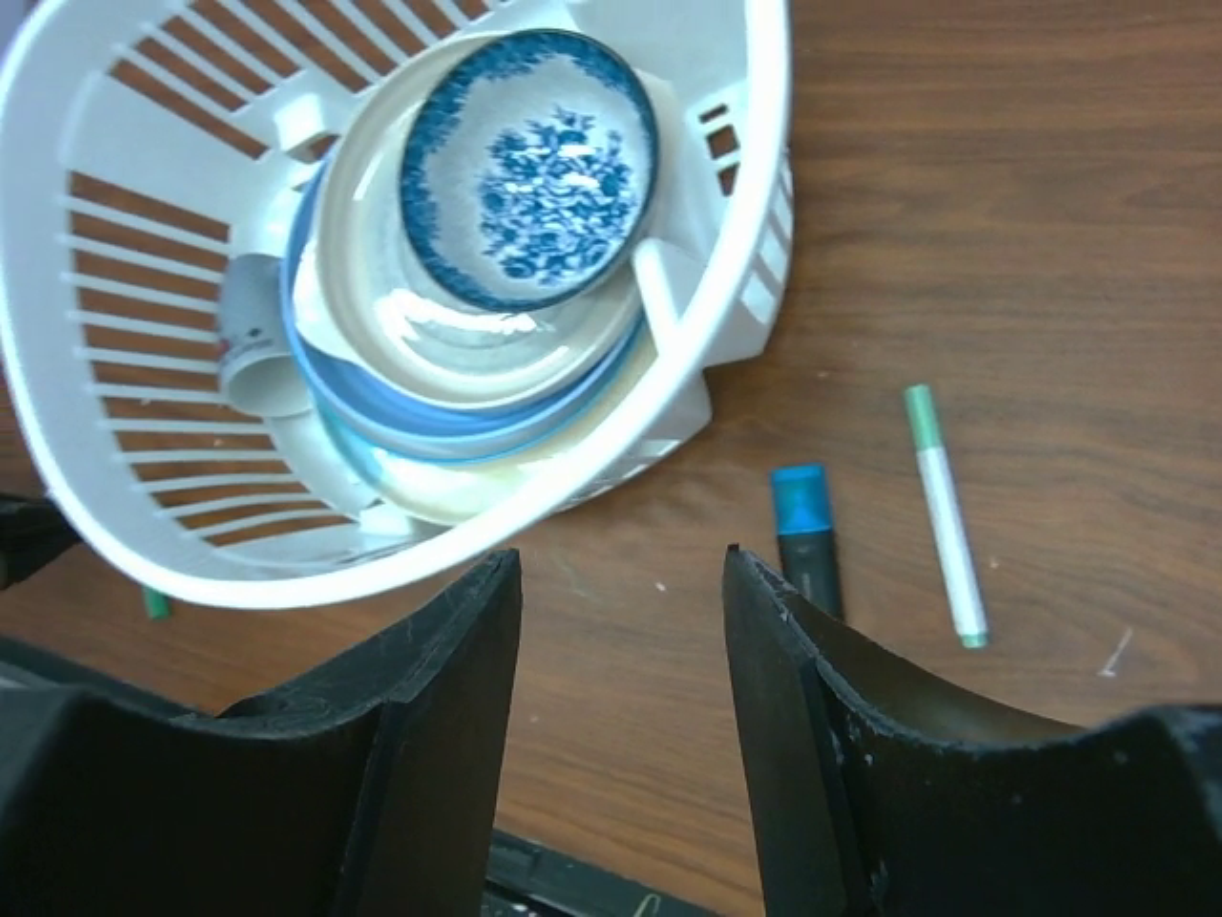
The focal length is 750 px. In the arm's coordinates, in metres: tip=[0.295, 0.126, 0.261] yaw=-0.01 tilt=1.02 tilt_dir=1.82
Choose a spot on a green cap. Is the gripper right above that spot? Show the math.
Green cap: pixel (923, 415)
Going straight down, the gripper lands at: (813, 547)
Gap right in the picture ~ 0.051 m
Gap up in the picture ~ 0.062 m
Picture right, in the arm's axes = (cos(yaw), sin(yaw)) = (cos(-0.01), sin(-0.01)) = (1.000, -0.010)
Picture up, in the arm's axes = (-sin(yaw), cos(yaw)) = (0.010, 1.000)
Move = gap right * picture right + gap up * picture up = 0.051 * (1.000, -0.010) + 0.062 * (0.010, 1.000) = (0.052, 0.061) m
Target = tip + move = (0.295, 0.126) + (0.052, 0.061) = (0.347, 0.187) m
Length of the move = sqrt(0.052**2 + 0.061**2) = 0.080 m
Lined up (within 0.02 m)? 0.080 >= 0.02, so no
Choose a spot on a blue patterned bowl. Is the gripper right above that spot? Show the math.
Blue patterned bowl: pixel (527, 180)
Going straight down, the gripper lands at: (813, 547)
Gap right in the picture ~ -0.118 m
Gap up in the picture ~ 0.175 m
Picture right, in the arm's axes = (cos(yaw), sin(yaw)) = (cos(-0.01), sin(-0.01)) = (1.000, -0.010)
Picture up, in the arm's axes = (-sin(yaw), cos(yaw)) = (0.010, 1.000)
Move = gap right * picture right + gap up * picture up = -0.118 * (1.000, -0.010) + 0.175 * (0.010, 1.000) = (-0.116, 0.176) m
Target = tip + move = (0.295, 0.126) + (-0.116, 0.176) = (0.179, 0.302) m
Length of the move = sqrt((-0.116)**2 + 0.176**2) = 0.211 m
Lined up (within 0.02 m)? 0.211 >= 0.02, so no
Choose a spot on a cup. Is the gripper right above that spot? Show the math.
Cup: pixel (260, 383)
Going straight down, the gripper lands at: (813, 547)
Gap right in the picture ~ -0.315 m
Gap up in the picture ~ 0.098 m
Picture right, in the arm's axes = (cos(yaw), sin(yaw)) = (cos(-0.01), sin(-0.01)) = (1.000, -0.010)
Picture up, in the arm's axes = (-sin(yaw), cos(yaw)) = (0.010, 1.000)
Move = gap right * picture right + gap up * picture up = -0.315 * (1.000, -0.010) + 0.098 * (0.010, 1.000) = (-0.314, 0.101) m
Target = tip + move = (0.295, 0.126) + (-0.314, 0.101) = (-0.019, 0.227) m
Length of the move = sqrt((-0.314)**2 + 0.101**2) = 0.330 m
Lined up (within 0.02 m)? 0.330 >= 0.02, so no
